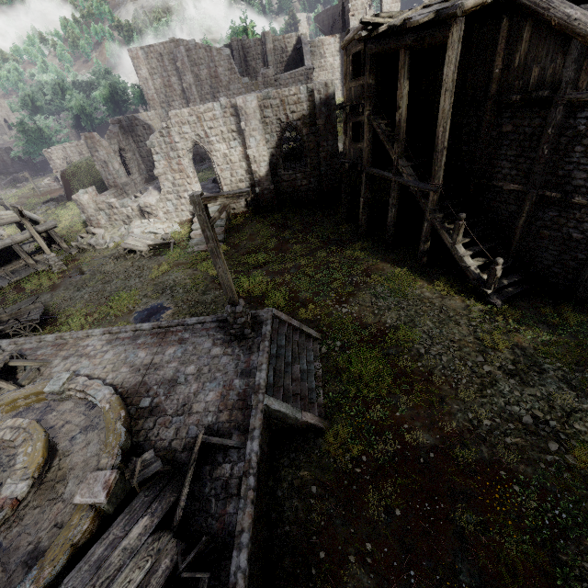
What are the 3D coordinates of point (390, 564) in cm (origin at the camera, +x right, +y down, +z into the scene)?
(199, 555, 603)

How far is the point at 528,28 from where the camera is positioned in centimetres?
941

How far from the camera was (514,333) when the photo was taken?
33.7 feet

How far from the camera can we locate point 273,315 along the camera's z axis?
420 inches

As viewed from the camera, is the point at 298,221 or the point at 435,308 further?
the point at 298,221

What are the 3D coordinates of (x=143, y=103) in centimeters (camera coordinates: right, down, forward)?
(-3915, -4969, 7662)

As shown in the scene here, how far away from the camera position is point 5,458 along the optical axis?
263 inches

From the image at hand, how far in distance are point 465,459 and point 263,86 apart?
40.6 meters

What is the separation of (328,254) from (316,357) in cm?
772

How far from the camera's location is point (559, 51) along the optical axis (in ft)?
29.5

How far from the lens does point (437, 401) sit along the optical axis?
28.6ft

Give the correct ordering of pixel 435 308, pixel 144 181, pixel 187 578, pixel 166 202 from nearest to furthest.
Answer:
1. pixel 187 578
2. pixel 435 308
3. pixel 166 202
4. pixel 144 181

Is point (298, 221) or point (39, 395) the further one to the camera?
point (298, 221)

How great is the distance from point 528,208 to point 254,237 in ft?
49.4

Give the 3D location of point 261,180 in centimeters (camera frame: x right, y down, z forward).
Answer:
(-241, -839, 2175)

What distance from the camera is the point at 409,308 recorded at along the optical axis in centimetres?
1212

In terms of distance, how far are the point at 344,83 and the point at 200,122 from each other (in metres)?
10.1

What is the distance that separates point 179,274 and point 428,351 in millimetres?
13978

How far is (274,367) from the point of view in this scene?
898 cm

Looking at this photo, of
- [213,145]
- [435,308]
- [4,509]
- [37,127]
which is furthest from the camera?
[37,127]

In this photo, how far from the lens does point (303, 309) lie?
508 inches

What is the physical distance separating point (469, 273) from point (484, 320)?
6.79 ft

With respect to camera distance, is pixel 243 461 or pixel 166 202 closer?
pixel 243 461
